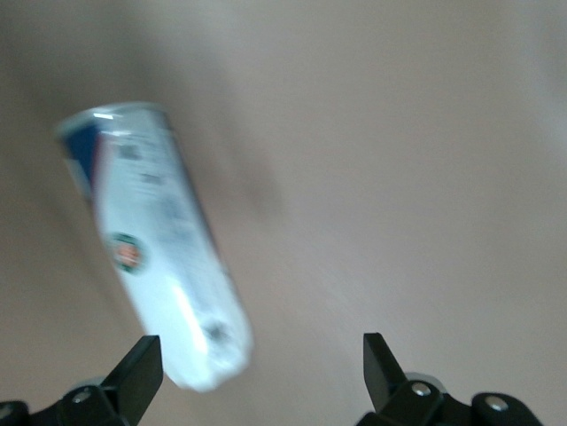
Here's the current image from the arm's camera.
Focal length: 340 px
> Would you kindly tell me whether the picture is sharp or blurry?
Rather blurry
> With the can near 155,244 as zero, what's the depth of the surface at 455,44? Measure in cm. Format: JSON
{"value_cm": 6.2}
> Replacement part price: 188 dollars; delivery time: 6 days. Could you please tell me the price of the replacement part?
The replacement part costs 188 dollars.
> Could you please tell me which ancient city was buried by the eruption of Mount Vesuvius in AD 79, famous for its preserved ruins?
Pompeii
> How far back from the lens is the surface at 131,196? Measure in cm. Format: JSON
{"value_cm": 23.1}
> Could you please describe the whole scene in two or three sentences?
A blurry, pale can with a dark blue section near one end and a small round emblem on its side is tilted against a plain beige-grey surface. Two black gripper fingers with metal screws reach in from the bottom corners. Nothing else stands out in the view.
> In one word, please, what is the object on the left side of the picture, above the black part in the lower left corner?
Can
> Would the surface at 516,261 be more than 15 cm from the camera in this shot? Format: JSON
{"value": true}
